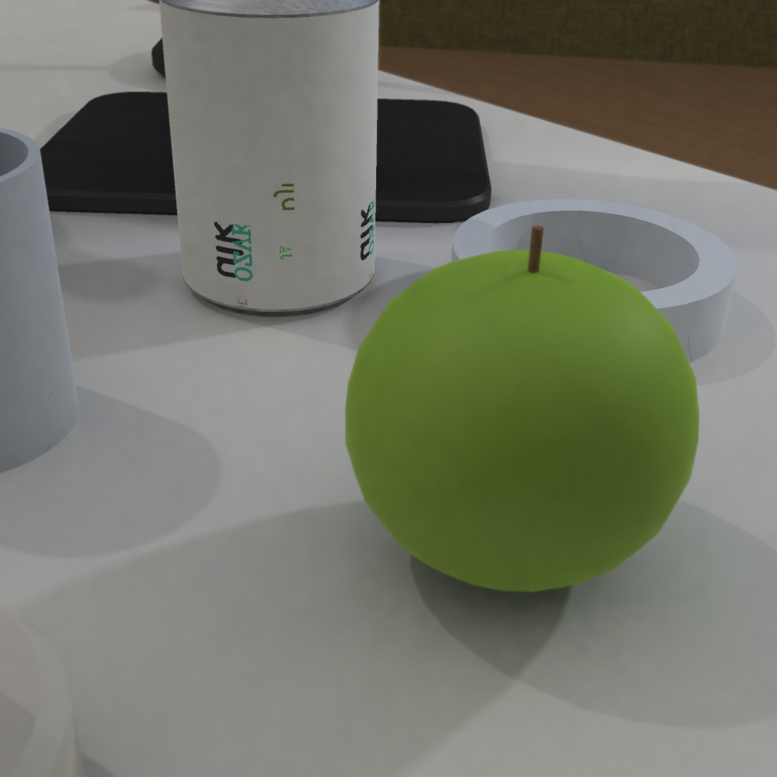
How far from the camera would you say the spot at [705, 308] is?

about 34.6 centimetres

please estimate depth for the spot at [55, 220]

about 45.4 centimetres

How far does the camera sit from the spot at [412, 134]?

about 54.0 centimetres

